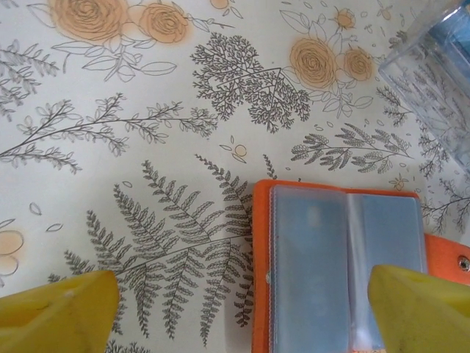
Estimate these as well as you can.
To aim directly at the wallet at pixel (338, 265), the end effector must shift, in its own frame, down.
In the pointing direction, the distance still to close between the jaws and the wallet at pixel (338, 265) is 0.058 m.
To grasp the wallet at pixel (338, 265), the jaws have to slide right.
